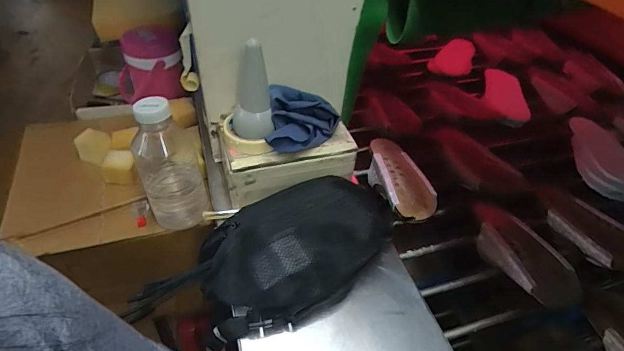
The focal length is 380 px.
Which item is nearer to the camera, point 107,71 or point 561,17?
point 561,17

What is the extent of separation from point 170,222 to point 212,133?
0.171 metres

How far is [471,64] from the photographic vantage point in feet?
3.570

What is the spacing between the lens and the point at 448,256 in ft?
2.226

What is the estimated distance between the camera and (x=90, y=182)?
0.730 m

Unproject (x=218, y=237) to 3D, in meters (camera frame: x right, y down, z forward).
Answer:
(-0.116, 0.077, 0.476)

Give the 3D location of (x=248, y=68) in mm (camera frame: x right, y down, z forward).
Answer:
(-91, -153, 550)

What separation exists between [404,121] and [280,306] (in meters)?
0.473

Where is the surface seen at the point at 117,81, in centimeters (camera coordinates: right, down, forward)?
(-51.0, -24.5, 100.0)

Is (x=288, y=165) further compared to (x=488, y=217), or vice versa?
(x=488, y=217)

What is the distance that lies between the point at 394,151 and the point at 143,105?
444mm

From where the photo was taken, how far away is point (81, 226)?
0.658 m

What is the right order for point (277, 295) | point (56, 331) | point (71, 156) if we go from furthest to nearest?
point (71, 156), point (277, 295), point (56, 331)

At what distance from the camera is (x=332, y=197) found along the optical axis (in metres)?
0.498

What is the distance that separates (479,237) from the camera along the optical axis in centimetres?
62.9

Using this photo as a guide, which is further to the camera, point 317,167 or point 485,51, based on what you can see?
point 485,51

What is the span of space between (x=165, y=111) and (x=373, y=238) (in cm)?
32.4

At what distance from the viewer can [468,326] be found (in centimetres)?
51.7

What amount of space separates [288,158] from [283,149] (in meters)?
0.017

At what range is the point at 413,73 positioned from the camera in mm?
1020

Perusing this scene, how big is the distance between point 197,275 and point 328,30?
0.418 metres

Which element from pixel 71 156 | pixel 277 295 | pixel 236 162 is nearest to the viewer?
pixel 277 295

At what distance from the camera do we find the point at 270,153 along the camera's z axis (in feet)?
1.796
